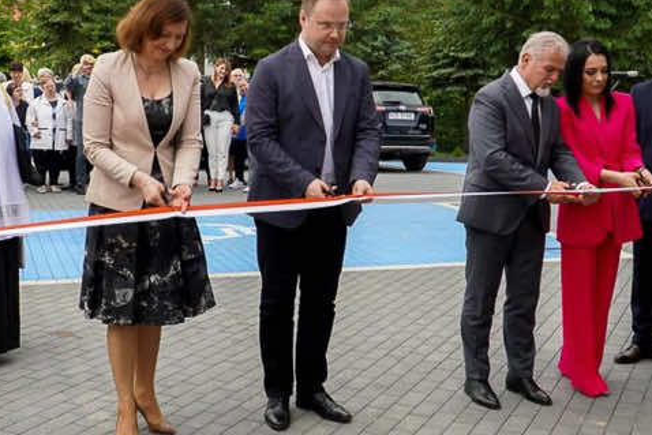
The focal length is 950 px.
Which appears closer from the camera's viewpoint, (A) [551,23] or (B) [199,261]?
(B) [199,261]

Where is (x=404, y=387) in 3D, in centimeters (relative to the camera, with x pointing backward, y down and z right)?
(-570, 100, 46)

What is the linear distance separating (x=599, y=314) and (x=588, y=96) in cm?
131

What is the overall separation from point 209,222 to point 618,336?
645cm

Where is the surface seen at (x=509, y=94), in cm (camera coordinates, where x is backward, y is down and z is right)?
(-534, -69, 102)

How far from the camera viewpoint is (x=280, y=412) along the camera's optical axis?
500cm

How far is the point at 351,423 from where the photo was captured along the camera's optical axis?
5085 millimetres

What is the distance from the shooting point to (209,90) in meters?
15.8

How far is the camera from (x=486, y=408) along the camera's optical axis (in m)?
5.40

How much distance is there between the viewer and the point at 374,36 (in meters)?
30.7

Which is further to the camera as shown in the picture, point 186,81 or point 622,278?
point 622,278

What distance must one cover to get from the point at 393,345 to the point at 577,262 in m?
1.52

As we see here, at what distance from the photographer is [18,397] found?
5.33 meters

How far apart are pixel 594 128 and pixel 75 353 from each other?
355cm

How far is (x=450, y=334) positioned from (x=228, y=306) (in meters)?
1.83

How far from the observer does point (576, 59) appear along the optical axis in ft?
18.6

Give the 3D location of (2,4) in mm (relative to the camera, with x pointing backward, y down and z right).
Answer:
(-55596, -12666, -19312)

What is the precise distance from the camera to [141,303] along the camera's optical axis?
4502mm

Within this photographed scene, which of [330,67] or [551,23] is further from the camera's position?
[551,23]

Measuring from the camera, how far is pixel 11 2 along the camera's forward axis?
55.4 m

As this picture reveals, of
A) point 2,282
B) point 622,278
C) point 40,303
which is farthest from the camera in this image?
point 622,278

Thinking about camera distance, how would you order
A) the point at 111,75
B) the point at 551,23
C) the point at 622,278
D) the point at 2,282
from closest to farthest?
the point at 111,75 → the point at 2,282 → the point at 622,278 → the point at 551,23

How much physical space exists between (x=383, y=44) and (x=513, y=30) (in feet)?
20.8
